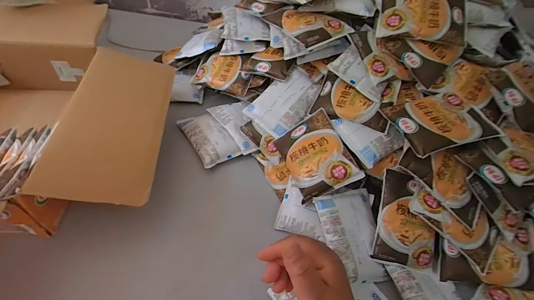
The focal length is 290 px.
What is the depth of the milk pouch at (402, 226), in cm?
39.9
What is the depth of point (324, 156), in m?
0.438
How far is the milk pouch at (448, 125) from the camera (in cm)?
40.9
